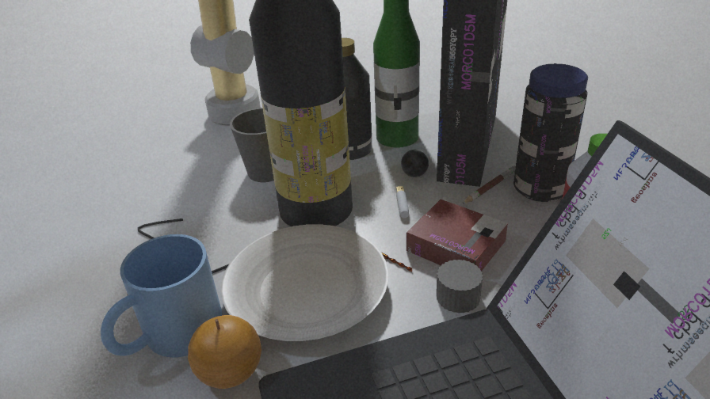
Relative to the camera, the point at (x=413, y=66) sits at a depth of 743 millimeters.
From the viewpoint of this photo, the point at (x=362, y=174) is 755 millimeters away.
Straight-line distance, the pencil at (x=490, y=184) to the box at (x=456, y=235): 131 millimeters.
